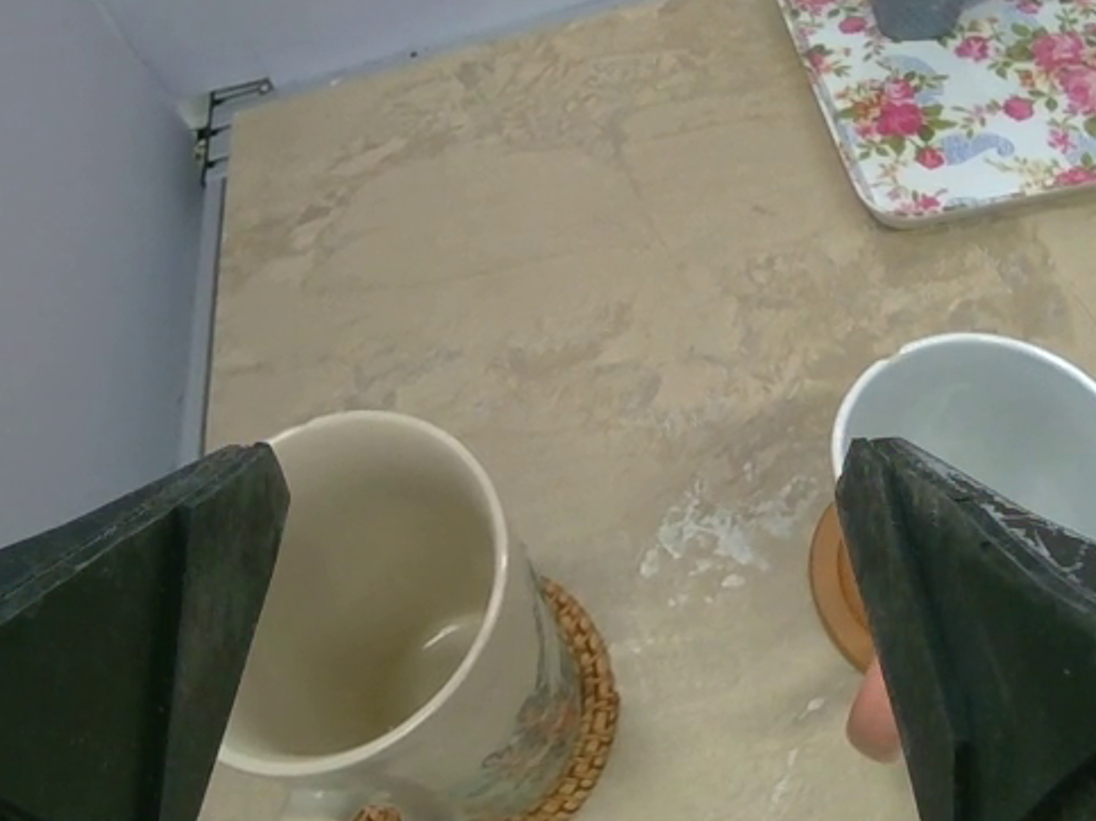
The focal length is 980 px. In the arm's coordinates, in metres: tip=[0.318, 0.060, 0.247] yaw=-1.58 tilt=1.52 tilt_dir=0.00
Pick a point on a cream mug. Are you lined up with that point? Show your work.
Cream mug: pixel (391, 549)
Where the gripper would land if lowered straight down: (720, 810)
Gap right in the picture ≈ -0.095 m
Gap up in the picture ≈ 0.063 m
Picture right, in the arm's axes = (cos(yaw), sin(yaw)) = (cos(-1.58), sin(-1.58)) = (-0.009, -1.000)
Picture up, in the arm's axes = (-sin(yaw), cos(yaw)) = (1.000, -0.009)
Move = gap right · picture right + gap up · picture up = -0.095 · (-0.009, -1.000) + 0.063 · (1.000, -0.009) = (0.064, 0.094) m
Goal = tip + move = (0.318, 0.060) + (0.064, 0.094) = (0.382, 0.154) m
Length of the move = √(0.064² + 0.094²) = 0.114 m
Lined up (within 0.02 m)? 0.114 ≥ 0.02, so no
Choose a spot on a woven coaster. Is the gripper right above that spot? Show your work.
Woven coaster: pixel (591, 765)
Where the gripper would land if lowered straight down: (720, 810)
Gap right in the picture ≈ -0.043 m
Gap up in the picture ≈ 0.015 m
Picture right, in the arm's axes = (cos(yaw), sin(yaw)) = (cos(-1.58), sin(-1.58)) = (-0.009, -1.000)
Picture up, in the arm's axes = (-sin(yaw), cos(yaw)) = (1.000, -0.009)
Move = gap right · picture right + gap up · picture up = -0.043 · (-0.009, -1.000) + 0.015 · (1.000, -0.009) = (0.015, 0.043) m
Goal = tip + move = (0.318, 0.060) + (0.015, 0.043) = (0.333, 0.103) m
Length of the move = √(0.015² + 0.043²) = 0.046 m
Lined up (within 0.02 m)? 0.046 ≥ 0.02, so no
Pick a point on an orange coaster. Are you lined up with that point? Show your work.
Orange coaster: pixel (845, 636)
Where the gripper would land if lowered straight down: (720, 810)
Gap right in the picture ≈ 0.049 m
Gap up in the picture ≈ 0.052 m
Picture right, in the arm's axes = (cos(yaw), sin(yaw)) = (cos(-1.58), sin(-1.58)) = (-0.009, -1.000)
Picture up, in the arm's axes = (-sin(yaw), cos(yaw)) = (1.000, -0.009)
Move = gap right · picture right + gap up · picture up = 0.049 · (-0.009, -1.000) + 0.052 · (1.000, -0.009) = (0.052, -0.049) m
Goal = tip + move = (0.318, 0.060) + (0.052, -0.049) = (0.370, 0.011) m
Length of the move = √(0.052² + (-0.049)²) = 0.071 m
Lined up (within 0.02 m)? 0.071 ≥ 0.02, so no
